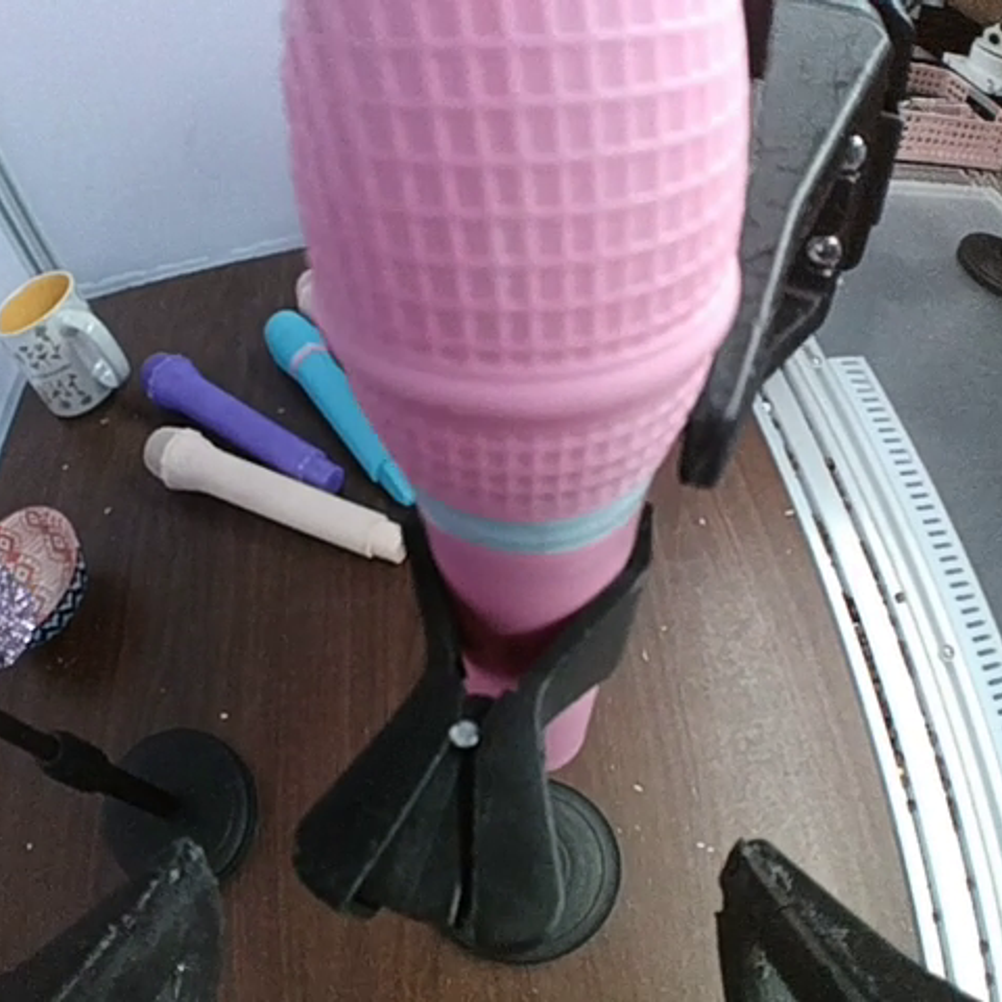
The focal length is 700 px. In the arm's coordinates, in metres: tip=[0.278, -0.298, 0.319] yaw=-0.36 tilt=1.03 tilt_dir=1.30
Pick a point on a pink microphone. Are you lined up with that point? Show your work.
Pink microphone: at (520, 168)
Going straight down, the gripper lands at: (471, 886)
Error right in the image ≈ 0.015 m
Error up in the image ≈ 0.037 m
Image right, in the arm's axes = (cos(yaw), sin(yaw)) = (cos(-0.36), sin(-0.36)) = (0.936, -0.352)
Image up, in the arm's axes = (-sin(yaw), cos(yaw)) = (0.352, 0.936)
Move = error right × image right + error up × image up = 0.015 × (0.936, -0.352) + 0.037 × (0.352, 0.936) = (0.027, 0.029) m
Goal = tip + move = (0.278, -0.298) + (0.027, 0.029) = (0.305, -0.269) m
Length of the move = √(0.027² + 0.029²) = 0.040 m
Lined up (within 0.02 m)? 0.040 ≥ 0.02, so no
